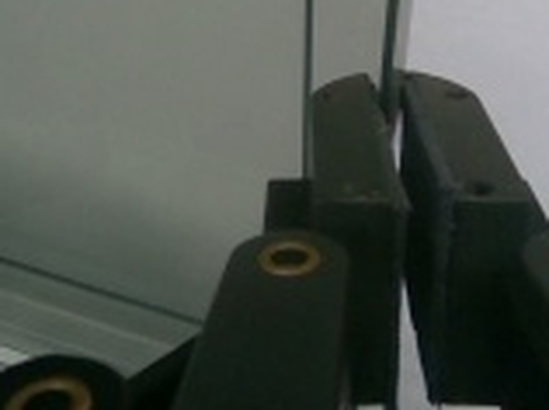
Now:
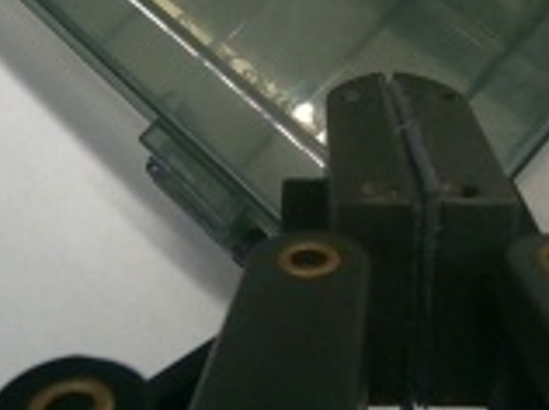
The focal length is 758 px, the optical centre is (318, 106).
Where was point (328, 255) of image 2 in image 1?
on the gripper
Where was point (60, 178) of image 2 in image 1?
out of view
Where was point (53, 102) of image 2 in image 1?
out of view
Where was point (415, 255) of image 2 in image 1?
on the gripper
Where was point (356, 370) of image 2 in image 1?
on the gripper
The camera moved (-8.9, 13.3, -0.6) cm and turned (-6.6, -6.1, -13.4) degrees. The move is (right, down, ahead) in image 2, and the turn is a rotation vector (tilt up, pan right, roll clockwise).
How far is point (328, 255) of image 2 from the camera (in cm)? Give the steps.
In image 1: it moves with the camera, so can't triangulate
Estimated depth: about 7.4 cm
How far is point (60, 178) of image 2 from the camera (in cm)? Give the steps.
In image 1: out of view, so can't triangulate
Estimated depth: about 17.1 cm
